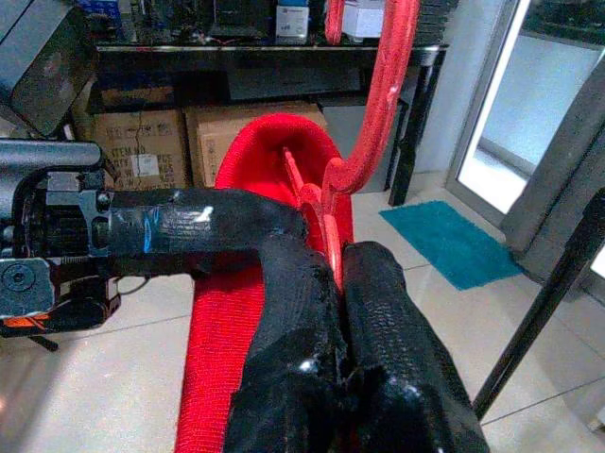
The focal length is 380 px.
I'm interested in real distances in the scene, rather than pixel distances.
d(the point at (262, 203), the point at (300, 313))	0.065 metres
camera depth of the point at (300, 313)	0.063 metres
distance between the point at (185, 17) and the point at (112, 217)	1.090 metres
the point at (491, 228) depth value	1.391 metres
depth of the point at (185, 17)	1.019 metres
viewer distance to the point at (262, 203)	0.124 metres
